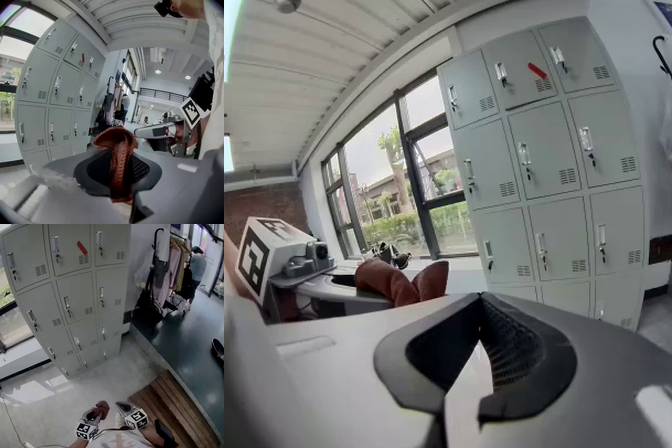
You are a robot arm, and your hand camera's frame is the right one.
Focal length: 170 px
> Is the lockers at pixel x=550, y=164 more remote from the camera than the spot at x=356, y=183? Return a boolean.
false
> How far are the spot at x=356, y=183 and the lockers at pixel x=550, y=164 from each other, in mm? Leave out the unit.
3221
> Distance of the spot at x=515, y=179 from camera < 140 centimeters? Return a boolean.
true
